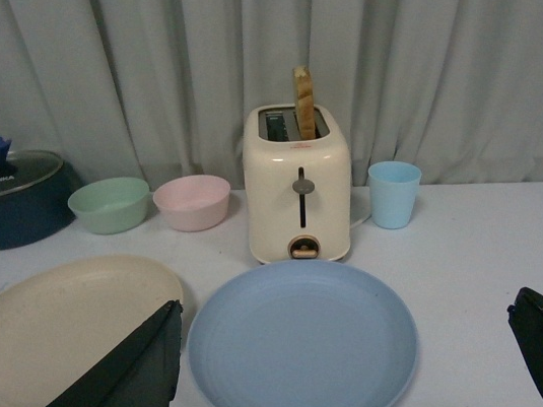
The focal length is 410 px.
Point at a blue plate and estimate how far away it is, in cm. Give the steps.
Position in the image: (302, 348)
Edge pixels: (188, 350), (417, 350)
Size in pixels = 417 - 188 = 229 px
Actual size ≈ 22.0 cm
Distance = focal length * actual size / size in pixels = 410 * 22.0 / 229 = 39.4 cm
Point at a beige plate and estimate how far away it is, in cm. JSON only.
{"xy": [60, 329], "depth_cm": 44.1}
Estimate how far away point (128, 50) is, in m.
0.585
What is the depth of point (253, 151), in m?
0.473
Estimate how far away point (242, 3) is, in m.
0.541
